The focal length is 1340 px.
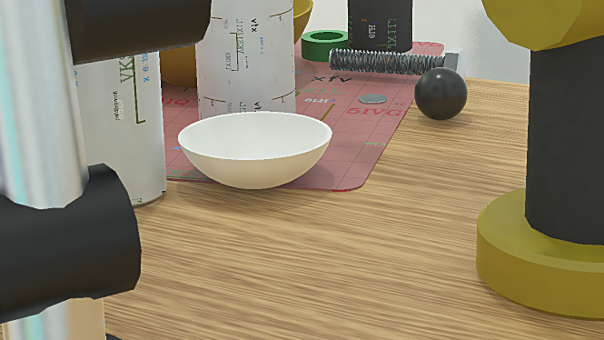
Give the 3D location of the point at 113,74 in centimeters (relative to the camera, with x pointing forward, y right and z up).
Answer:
(87.8, -12.3, 6.3)

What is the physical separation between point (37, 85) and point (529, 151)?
317 mm

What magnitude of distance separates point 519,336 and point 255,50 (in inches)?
15.06

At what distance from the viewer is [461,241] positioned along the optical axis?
851 millimetres

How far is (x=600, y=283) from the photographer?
2.392 ft

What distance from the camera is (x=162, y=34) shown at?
65.4 cm

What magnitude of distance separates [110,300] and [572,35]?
0.990ft

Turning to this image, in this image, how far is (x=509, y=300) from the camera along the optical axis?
76.8 cm

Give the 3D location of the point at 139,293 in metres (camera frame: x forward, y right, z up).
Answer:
(0.788, -0.096, -0.072)

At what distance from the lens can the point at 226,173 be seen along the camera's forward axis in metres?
0.916

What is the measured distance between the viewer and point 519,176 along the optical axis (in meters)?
0.960

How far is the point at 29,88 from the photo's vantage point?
1.886 ft

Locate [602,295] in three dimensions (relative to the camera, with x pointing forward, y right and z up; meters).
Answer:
(0.731, 0.163, -0.068)

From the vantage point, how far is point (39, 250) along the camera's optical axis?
1.898 ft

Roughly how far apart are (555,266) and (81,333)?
0.889ft

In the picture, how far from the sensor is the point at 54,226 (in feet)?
1.915

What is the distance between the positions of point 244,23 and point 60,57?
17.46 inches
